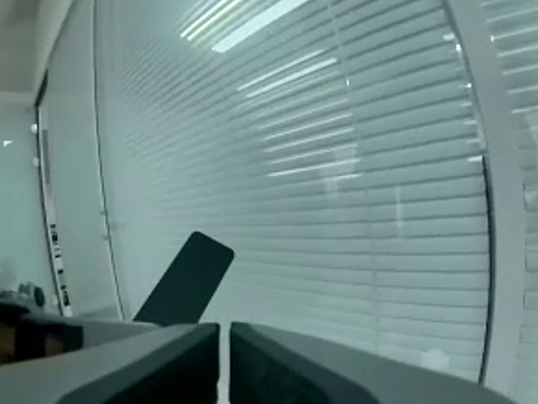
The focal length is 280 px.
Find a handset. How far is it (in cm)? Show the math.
Location: (188, 275)
Opposite edges: (166, 273), (209, 301)
Size in pixels = √((209 − 166)² + (301 − 273)²) = 51 px
Real size ≈ 4.5 cm
Depth = focal length × real size ÷ size in pixels = 280 × 4.5 ÷ 51 = 24.7 cm
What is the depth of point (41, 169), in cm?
231.0
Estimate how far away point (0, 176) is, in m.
2.09
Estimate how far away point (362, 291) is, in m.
0.37
